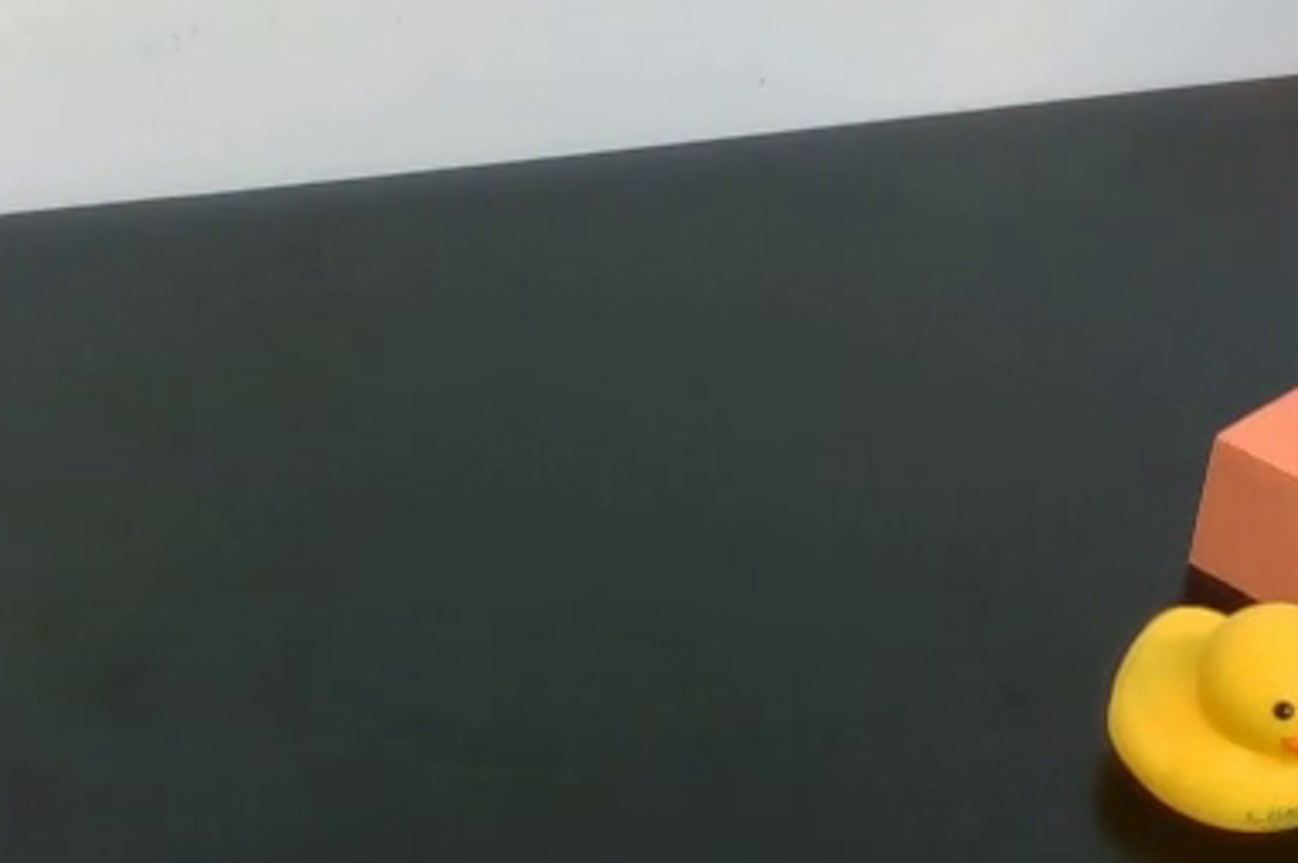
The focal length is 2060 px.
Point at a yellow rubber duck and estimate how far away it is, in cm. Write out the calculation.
Pixel: (1235, 708)
Edges: (1235, 613), (1235, 827)
Span in the image = 827 − 613 = 214 px
Physical span ≈ 4.4 cm
Depth = focal length × physical span / span in the image = 2060 × 4.4 / 214 = 42.4 cm
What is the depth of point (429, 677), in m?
0.484
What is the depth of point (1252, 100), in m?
0.690
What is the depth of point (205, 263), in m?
0.653
